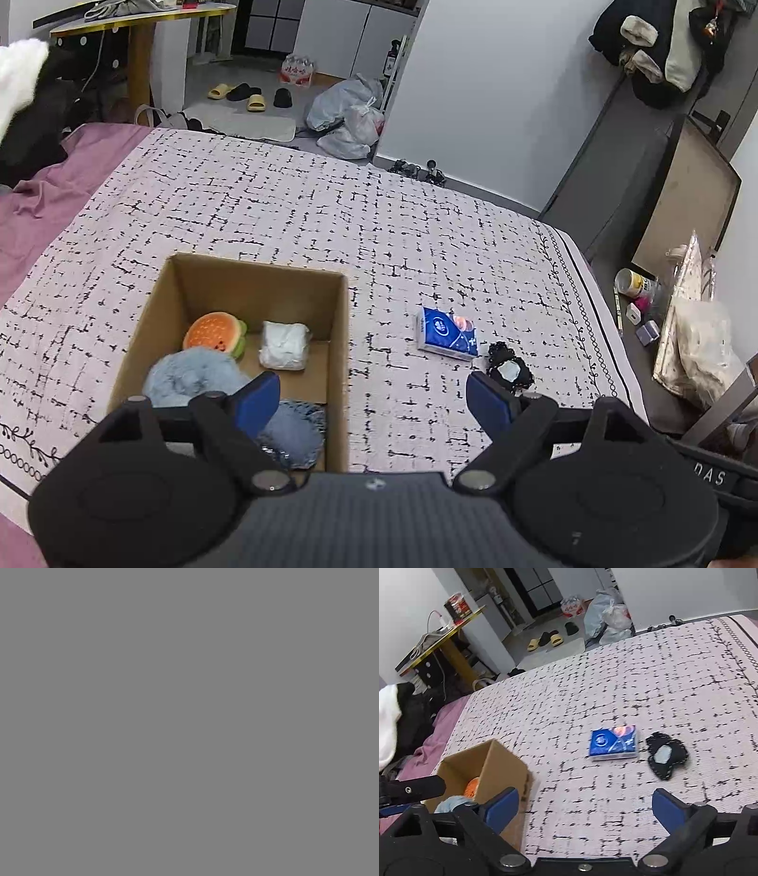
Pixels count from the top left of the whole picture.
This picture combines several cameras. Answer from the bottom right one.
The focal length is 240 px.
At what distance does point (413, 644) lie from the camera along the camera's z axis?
1.550 metres

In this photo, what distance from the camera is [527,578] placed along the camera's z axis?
9.442 ft

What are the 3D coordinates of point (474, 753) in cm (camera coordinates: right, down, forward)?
(-15.3, 5.0, 37.1)

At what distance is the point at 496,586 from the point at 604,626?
2.105 metres

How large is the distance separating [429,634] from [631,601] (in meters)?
1.160

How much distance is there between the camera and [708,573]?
106.5cm

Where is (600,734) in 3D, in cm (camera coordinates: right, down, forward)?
(4.9, 2.0, 37.4)

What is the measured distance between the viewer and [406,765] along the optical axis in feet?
2.442

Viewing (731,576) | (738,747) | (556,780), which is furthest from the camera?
(731,576)

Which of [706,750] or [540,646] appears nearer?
[706,750]

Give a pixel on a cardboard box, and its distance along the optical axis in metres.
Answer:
(499, 768), 0.320 metres

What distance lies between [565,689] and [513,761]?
27.6cm

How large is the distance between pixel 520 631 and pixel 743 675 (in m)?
3.151

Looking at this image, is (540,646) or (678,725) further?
(540,646)

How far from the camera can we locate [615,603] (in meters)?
1.488

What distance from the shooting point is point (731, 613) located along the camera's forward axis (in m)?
1.172

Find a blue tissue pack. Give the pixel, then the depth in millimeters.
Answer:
[613, 742], 354 millimeters

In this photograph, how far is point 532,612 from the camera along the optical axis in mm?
3234

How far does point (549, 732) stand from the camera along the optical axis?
47.7cm
